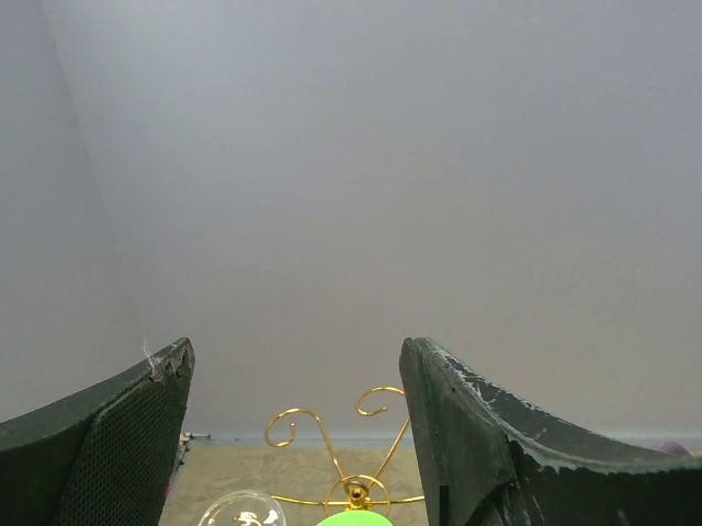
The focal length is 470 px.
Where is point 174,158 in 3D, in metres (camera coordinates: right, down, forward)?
(-0.237, -0.140, 0.624)

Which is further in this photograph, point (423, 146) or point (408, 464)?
point (408, 464)

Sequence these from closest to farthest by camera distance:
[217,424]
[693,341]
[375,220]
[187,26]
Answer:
[187,26]
[375,220]
[693,341]
[217,424]

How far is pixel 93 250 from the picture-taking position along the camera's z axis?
2.077 feet

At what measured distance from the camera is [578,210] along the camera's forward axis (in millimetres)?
638

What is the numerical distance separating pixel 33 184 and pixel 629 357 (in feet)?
2.862

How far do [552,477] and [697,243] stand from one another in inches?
29.46

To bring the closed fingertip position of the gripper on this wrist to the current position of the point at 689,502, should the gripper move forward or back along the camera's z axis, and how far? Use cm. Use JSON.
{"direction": "back", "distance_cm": 10.5}

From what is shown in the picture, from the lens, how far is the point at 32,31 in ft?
1.730

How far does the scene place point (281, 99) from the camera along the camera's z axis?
1.905ft

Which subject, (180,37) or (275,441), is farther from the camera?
(275,441)

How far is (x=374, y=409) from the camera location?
0.836m

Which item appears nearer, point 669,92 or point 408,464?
point 669,92

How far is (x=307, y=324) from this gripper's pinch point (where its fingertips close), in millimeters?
608

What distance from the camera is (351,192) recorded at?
636mm

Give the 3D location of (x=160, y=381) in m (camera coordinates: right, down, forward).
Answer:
(-0.048, 0.030, 0.116)

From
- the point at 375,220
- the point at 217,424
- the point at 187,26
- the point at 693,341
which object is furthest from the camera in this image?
the point at 217,424

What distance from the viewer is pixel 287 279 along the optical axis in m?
0.709

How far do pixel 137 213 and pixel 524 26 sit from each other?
552 millimetres

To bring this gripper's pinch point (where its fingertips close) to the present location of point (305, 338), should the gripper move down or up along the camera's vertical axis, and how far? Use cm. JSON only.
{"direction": "down", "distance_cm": 9.5}

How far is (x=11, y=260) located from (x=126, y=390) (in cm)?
50.4

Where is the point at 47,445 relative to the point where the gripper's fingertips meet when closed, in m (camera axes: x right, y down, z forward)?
(-0.034, 0.002, -0.077)

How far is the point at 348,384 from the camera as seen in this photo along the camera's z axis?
807 millimetres

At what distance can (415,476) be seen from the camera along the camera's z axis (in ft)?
2.589

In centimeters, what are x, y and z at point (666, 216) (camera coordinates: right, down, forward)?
(41.9, -6.2, 64.0)

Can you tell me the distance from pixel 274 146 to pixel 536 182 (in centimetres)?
34.3

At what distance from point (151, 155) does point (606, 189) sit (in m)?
0.601
